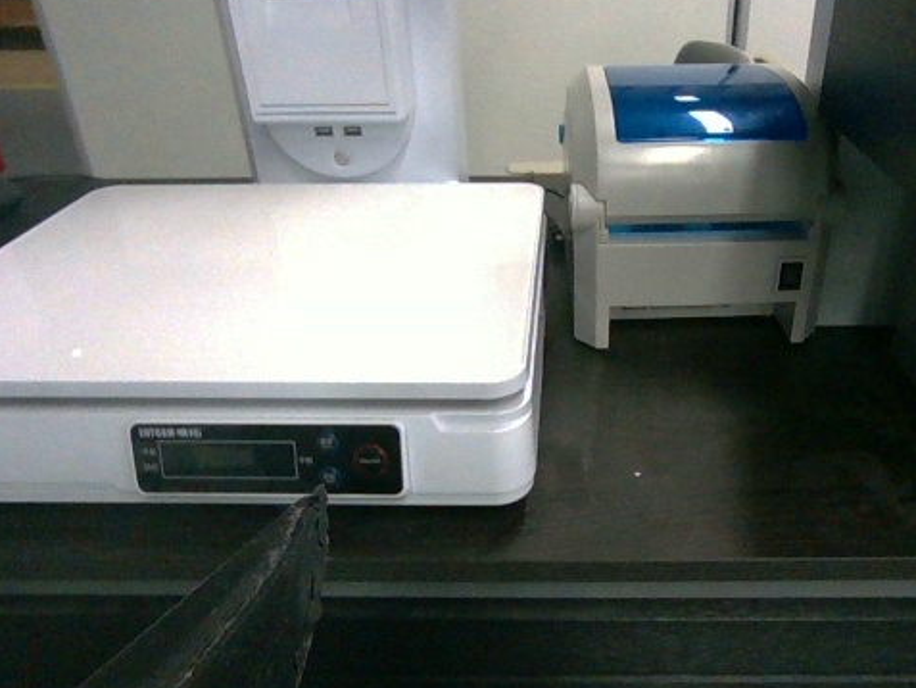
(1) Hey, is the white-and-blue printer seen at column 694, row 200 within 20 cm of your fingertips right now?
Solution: no
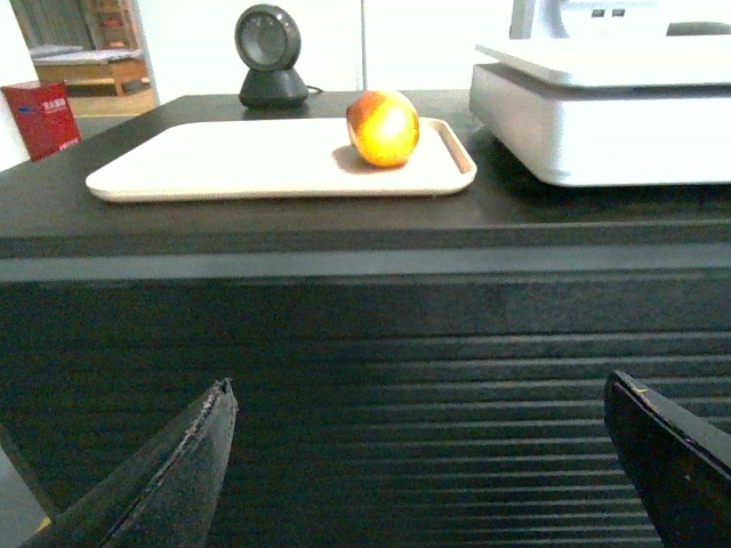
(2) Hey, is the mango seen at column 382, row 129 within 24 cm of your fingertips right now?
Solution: no
